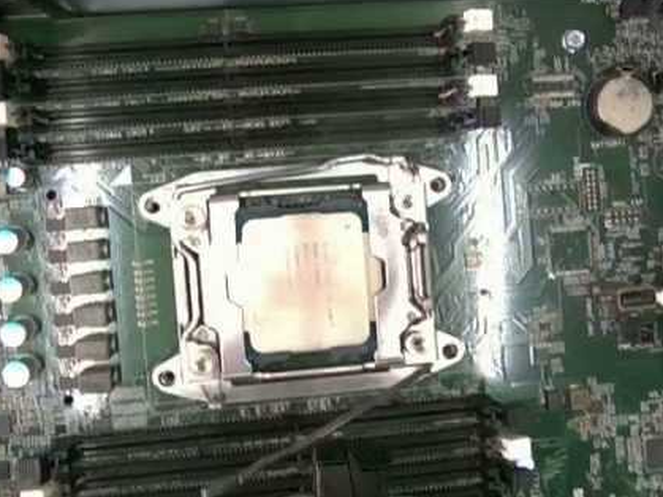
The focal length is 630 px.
<question>How far back from the lens is the surface at <230, 34>?
(A) 0.043 m (B) 0.092 m (C) 0.427 m (D) 0.198 m</question>
<answer>(D) 0.198 m</answer>
<question>Tell me the distance from the viewpoint to the surface at <565, 342>.
(A) 0.882 m (B) 0.110 m (C) 0.441 m (D) 0.220 m</question>
<answer>(D) 0.220 m</answer>
<question>At what distance from the camera does the surface at <478, 103> appear?
(A) 0.100 m (B) 0.197 m (C) 0.389 m (D) 0.769 m</question>
<answer>(B) 0.197 m</answer>
<question>What distance separates the surface at <587, 198> from the camera?
(A) 0.220 m (B) 0.142 m (C) 0.339 m</question>
<answer>(A) 0.220 m</answer>
<question>Quick check: how far is the surface at <478, 103> from the surface at <659, 184>?
(A) 0.077 m (B) 0.024 m (C) 0.043 m</question>
<answer>(A) 0.077 m</answer>
